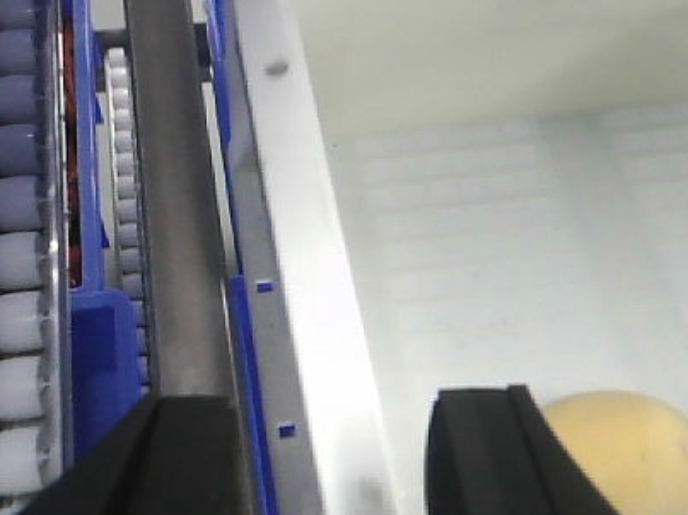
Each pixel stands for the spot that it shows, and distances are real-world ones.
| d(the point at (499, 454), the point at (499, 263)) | 36.2 centimeters |
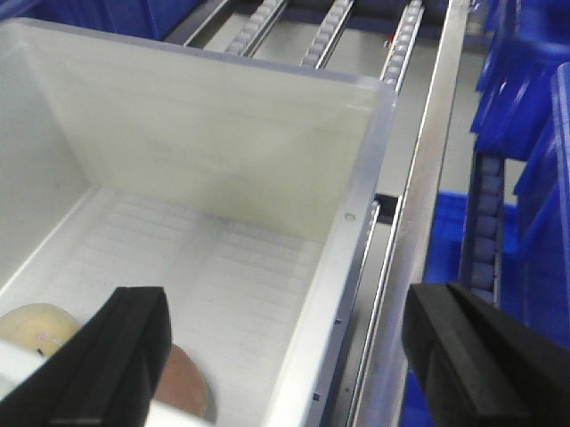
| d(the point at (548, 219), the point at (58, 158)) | 52.6 centimeters |
